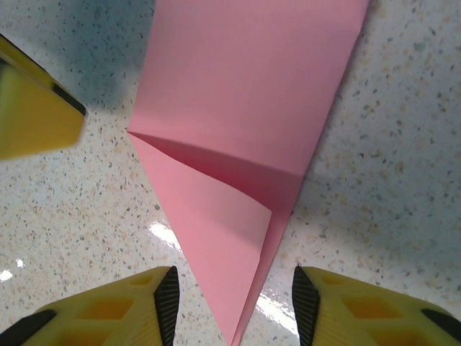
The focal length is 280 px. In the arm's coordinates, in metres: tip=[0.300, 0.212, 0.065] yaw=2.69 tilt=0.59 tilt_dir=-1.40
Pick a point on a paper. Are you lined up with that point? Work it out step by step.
Paper: at (242, 75)
Where the gripper would land: (275, 243)
Gap right in the picture ≈ -0.017 m
Gap up in the picture ≈ 0.090 m
Picture right, in the arm's axes = (cos(yaw), sin(yaw)) = (cos(2.69), sin(2.69)) = (-0.900, 0.436)
Picture up, in the arm's axes = (-sin(yaw), cos(yaw)) = (-0.436, -0.900)
Move = gap right × picture right + gap up × picture up = -0.017 × (-0.900, 0.436) + 0.090 × (-0.436, -0.900) = (-0.024, -0.088) m
Goal = tip + move = (0.300, 0.212) + (-0.024, -0.088) = (0.276, 0.124) m
Length of the move = √((-0.024)² + (-0.088)²) = 0.091 m
Lined up (within 0.02 m)? 0.091 ≥ 0.02, so no
